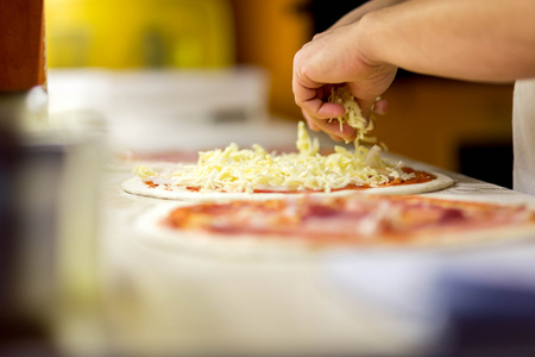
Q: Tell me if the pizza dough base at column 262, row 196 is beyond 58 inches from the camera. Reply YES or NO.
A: NO.
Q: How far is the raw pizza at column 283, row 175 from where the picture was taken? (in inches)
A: Around 39.7 inches.
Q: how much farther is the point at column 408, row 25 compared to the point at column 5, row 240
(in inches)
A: Around 8.6 inches.
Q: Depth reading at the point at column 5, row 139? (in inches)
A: Around 28.1 inches.
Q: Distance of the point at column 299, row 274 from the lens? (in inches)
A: Around 28.7 inches.
